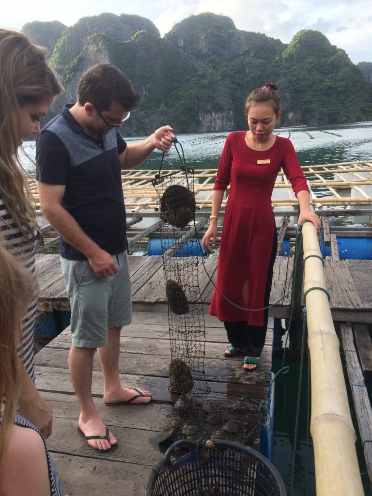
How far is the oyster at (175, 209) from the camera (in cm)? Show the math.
Edges: (177, 184), (177, 227)
Actual size ≈ 29.4 cm
Size in pixels = 227 - 184 = 43 px
Focal length ≈ 360 px
Distance from the camera = focal length × actual size / size in pixels = 360 × 29.4 / 43 = 246.1 cm
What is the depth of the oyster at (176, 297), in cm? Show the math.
Edges: (171, 279), (180, 315)
Actual size ≈ 27.6 cm
Size in pixels = √((180 - 171)² + (315 - 279)²) = 37 px
Distance from the camera = focal length × actual size / size in pixels = 360 × 27.6 / 37 = 268.5 cm
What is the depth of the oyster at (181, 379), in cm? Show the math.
Edges: (179, 358), (179, 395)
Actual size ≈ 28.6 cm
Size in pixels = 395 - 358 = 37 px
Distance from the camera = focal length × actual size / size in pixels = 360 × 28.6 / 37 = 278.3 cm
